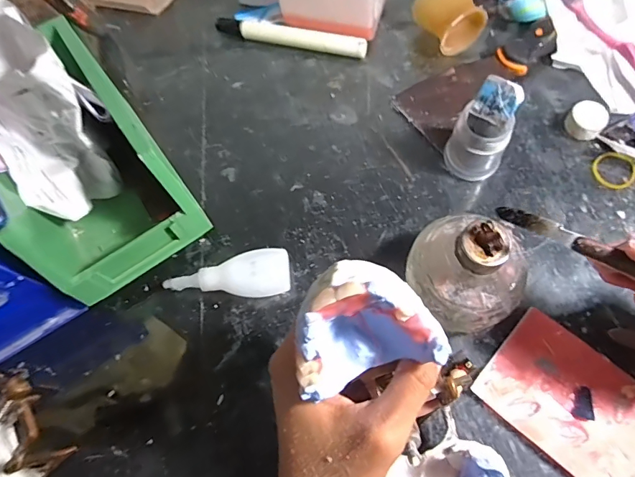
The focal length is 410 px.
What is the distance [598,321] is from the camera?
271 millimetres

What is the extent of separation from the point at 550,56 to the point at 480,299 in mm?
259

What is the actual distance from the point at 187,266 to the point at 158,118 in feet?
0.485

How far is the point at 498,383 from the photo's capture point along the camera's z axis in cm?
26.2

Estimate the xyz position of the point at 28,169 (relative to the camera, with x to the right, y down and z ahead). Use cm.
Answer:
(-20.0, -4.7, 30.9)

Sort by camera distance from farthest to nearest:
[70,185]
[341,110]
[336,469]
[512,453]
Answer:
[341,110] > [70,185] > [512,453] > [336,469]

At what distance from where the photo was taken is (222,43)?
41.8 cm

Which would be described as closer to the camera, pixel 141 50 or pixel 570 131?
pixel 570 131

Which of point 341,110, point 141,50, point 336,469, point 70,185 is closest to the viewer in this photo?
point 336,469

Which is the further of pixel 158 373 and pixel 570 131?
pixel 158 373

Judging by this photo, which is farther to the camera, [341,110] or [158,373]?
[158,373]

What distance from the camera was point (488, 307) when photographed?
24.3 centimetres

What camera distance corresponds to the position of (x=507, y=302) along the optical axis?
246mm

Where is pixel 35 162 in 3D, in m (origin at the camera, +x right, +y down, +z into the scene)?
(-0.200, -0.053, 0.316)

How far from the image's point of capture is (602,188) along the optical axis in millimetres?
313

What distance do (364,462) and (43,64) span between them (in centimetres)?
27.4

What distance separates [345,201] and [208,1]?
27.0cm

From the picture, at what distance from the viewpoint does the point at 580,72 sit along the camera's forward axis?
0.353m

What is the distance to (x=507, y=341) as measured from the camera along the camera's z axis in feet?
0.891

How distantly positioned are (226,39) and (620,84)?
0.358 m

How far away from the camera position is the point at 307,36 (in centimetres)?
39.7

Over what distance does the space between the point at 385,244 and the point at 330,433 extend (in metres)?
0.163

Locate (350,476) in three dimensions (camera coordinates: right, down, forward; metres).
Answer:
(0.015, 0.103, 0.172)
